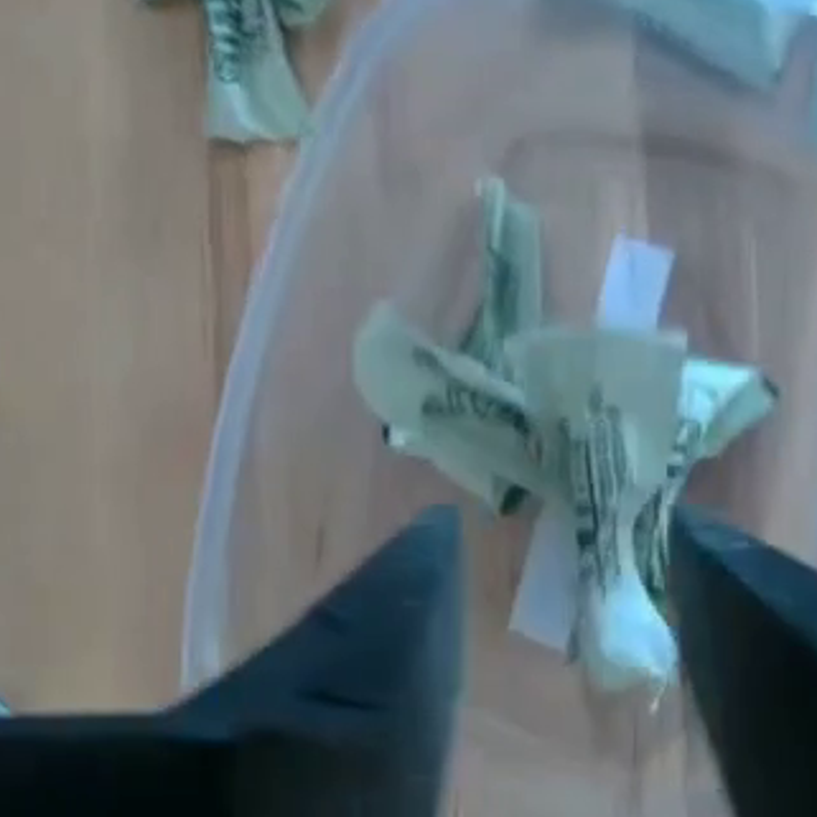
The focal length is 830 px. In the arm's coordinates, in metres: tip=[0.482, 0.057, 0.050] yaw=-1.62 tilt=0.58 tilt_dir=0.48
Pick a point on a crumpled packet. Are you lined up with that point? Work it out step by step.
Crumpled packet: at (599, 558)
Spot straight below the gripper: (623, 527)
Gap right in the image ≈ -0.005 m
Gap up in the image ≈ -0.006 m
Image right, in the arm's axes = (cos(yaw), sin(yaw)) = (cos(-1.62), sin(-1.62)) = (-0.049, -0.999)
Image up, in the arm's axes = (-sin(yaw), cos(yaw)) = (0.999, -0.049)
Move = gap right * image right + gap up * image up = -0.005 * (-0.049, -0.999) + (-0.006) * (0.999, -0.049) = (-0.006, 0.005) m
Goal = tip + move = (0.482, 0.057) + (-0.006, 0.005) = (0.476, 0.062) m
Distance to move = sqrt((-0.006)^2 + 0.005^2) = 0.008 m
Lined up (within 0.02 m)? 0.008 < 0.02, so yes
